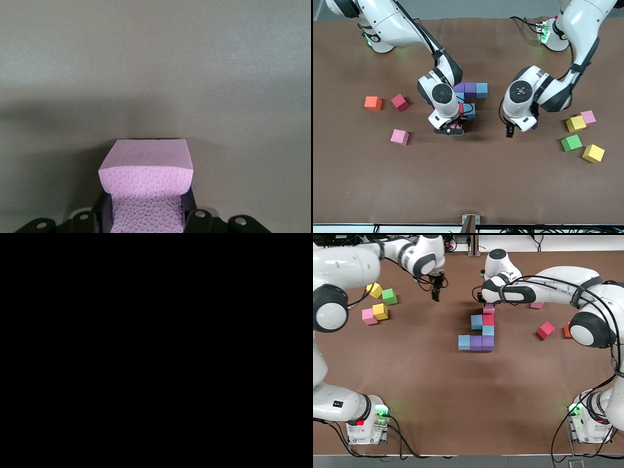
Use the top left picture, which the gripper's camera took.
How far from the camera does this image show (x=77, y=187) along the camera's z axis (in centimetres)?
22.0

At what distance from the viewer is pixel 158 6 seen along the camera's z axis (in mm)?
191

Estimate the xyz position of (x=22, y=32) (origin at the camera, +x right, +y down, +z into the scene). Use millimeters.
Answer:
(-119, -75, 201)

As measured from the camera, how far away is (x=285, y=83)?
0.195 meters

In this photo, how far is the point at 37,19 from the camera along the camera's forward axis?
19.9 centimetres

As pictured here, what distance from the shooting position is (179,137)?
206 mm

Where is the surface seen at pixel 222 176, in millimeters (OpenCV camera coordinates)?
(64, 57, 210)

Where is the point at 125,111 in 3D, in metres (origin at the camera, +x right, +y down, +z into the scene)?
(-0.027, -0.005, 0.205)

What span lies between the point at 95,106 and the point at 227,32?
0.135 meters

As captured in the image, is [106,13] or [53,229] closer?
[53,229]

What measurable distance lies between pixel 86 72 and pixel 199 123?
0.113 m

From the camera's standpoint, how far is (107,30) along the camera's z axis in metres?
0.197

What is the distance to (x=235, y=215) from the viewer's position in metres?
0.215

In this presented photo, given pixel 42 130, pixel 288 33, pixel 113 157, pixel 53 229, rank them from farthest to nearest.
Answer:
pixel 42 130, pixel 288 33, pixel 113 157, pixel 53 229

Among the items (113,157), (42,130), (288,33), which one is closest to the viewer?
(113,157)

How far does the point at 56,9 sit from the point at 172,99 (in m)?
0.128

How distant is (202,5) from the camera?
7.44 inches

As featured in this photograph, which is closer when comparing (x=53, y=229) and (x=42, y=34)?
(x=53, y=229)

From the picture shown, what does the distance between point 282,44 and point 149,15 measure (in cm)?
11.9

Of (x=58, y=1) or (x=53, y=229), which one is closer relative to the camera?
(x=53, y=229)

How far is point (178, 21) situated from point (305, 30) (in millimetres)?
111

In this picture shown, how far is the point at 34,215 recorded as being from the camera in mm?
228

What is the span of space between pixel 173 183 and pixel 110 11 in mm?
154
